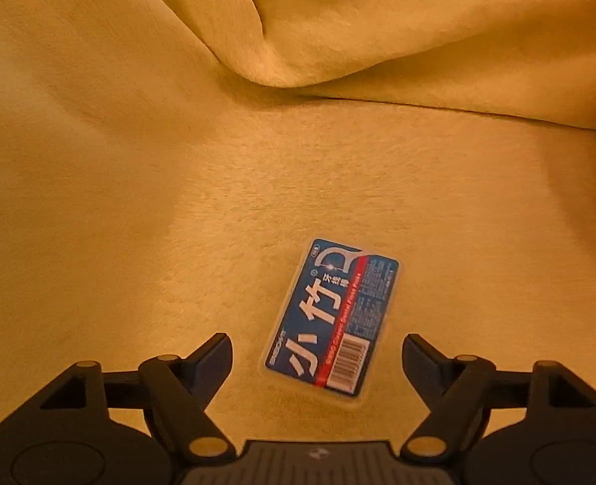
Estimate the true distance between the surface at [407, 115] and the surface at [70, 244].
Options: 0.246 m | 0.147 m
0.246 m
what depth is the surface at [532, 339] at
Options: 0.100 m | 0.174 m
0.174 m
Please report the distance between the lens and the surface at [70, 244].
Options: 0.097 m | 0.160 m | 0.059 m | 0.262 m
0.160 m
